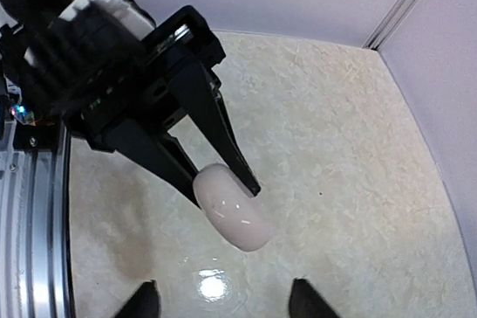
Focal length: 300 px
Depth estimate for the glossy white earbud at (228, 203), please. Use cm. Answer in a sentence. The glossy white earbud at (228, 203) has a depth from the camera of 13.2 cm.
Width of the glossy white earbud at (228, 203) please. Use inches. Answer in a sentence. The glossy white earbud at (228, 203) is approximately 0.9 in in width.
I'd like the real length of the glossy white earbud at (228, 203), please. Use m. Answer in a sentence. Judging from the image, the glossy white earbud at (228, 203) is about 0.046 m long.
